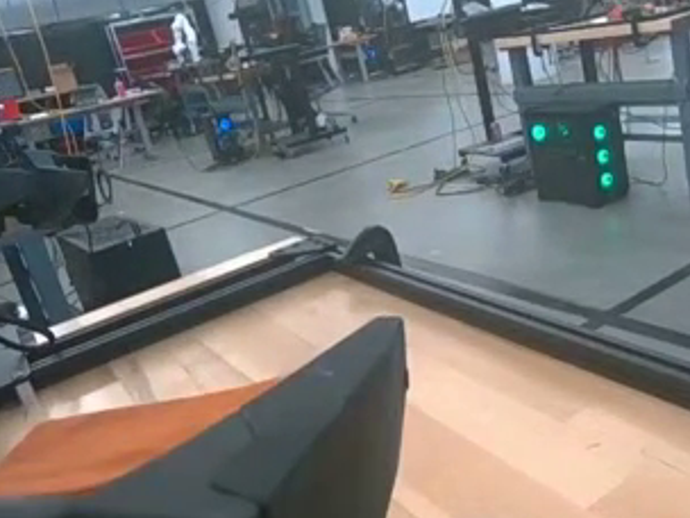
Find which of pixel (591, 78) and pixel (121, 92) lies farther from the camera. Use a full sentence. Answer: Of the two, pixel (591, 78) and pixel (121, 92), the farther is pixel (121, 92).
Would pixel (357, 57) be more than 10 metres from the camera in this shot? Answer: no
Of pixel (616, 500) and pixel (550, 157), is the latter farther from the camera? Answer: yes
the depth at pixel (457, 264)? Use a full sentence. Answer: By my estimate, pixel (457, 264) is 3.37 metres from the camera.
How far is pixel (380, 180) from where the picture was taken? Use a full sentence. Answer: In this image, the depth of pixel (380, 180) is roughly 4.99 metres.
